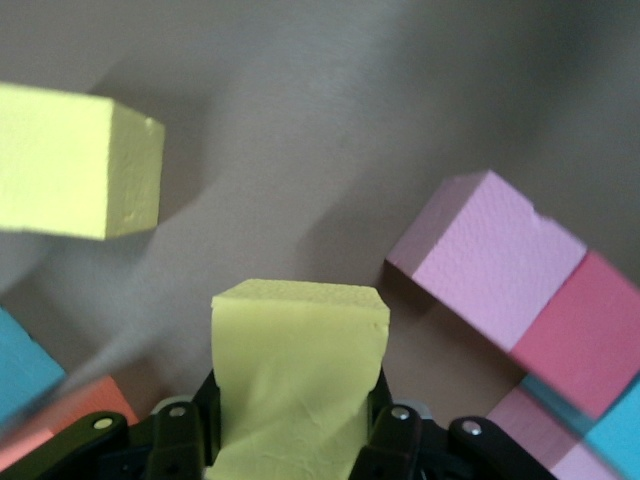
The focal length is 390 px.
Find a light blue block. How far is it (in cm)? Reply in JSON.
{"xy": [30, 372], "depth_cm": 21.2}
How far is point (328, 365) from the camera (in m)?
0.126
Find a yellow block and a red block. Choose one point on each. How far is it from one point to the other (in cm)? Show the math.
Yellow block: pixel (81, 155), depth ≈ 16.0 cm
Red block: pixel (581, 345), depth ≈ 18.5 cm
Difference in the image plane ≈ 24.1 cm
Depth difference = 18.5 - 16.0 = 2.5 cm
Distance = √(difference in the image plane² + depth difference²) = √(24.1² + 2.5²) = 24.2 cm
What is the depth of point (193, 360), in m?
0.237
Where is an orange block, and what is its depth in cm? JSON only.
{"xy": [101, 395], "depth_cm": 21.8}
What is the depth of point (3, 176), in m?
0.160
